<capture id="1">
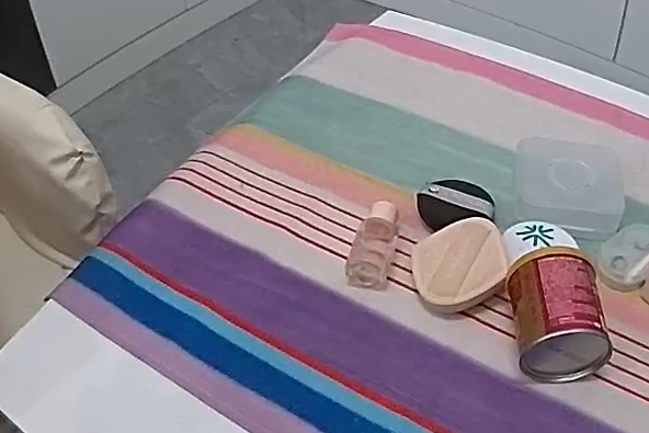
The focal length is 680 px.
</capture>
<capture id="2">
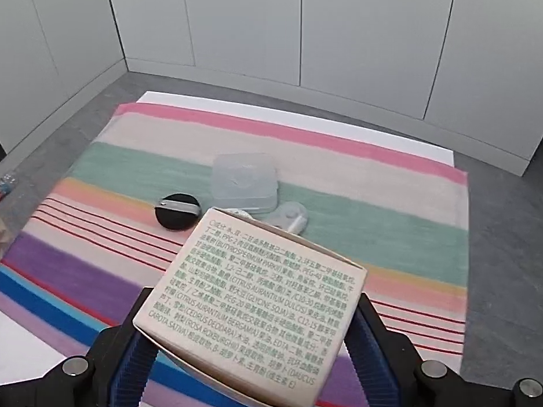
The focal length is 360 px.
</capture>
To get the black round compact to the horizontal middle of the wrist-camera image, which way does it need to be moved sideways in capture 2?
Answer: right
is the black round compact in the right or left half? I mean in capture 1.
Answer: right
